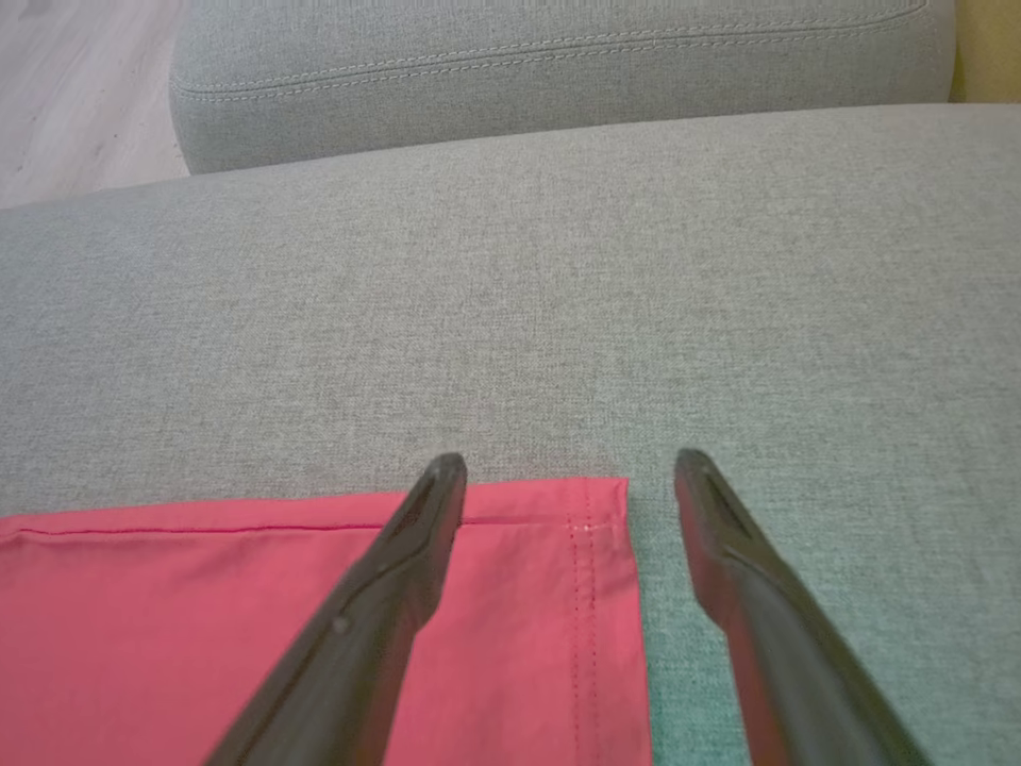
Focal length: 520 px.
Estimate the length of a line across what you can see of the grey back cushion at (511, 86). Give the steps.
Physical size ≈ 52.7 cm
Endpoints: (170, 86), (950, 86)
Size in pixels = 950 - 170 = 780 px
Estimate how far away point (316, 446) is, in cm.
16.6
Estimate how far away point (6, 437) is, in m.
0.18
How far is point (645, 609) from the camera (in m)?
0.14
